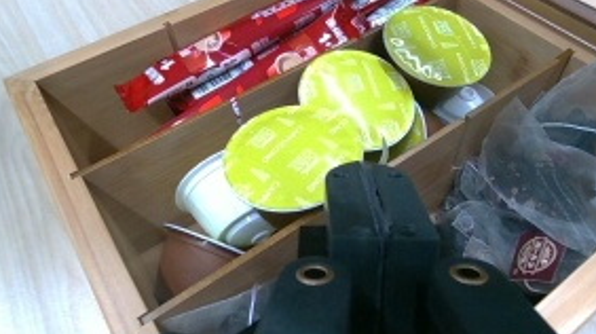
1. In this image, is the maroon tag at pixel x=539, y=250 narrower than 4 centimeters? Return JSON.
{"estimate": true}
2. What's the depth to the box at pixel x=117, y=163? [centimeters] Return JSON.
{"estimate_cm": 18.3}
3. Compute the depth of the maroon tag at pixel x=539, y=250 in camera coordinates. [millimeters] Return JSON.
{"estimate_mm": 166}
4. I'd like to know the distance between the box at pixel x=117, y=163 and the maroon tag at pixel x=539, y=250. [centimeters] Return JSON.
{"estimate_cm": 16.5}
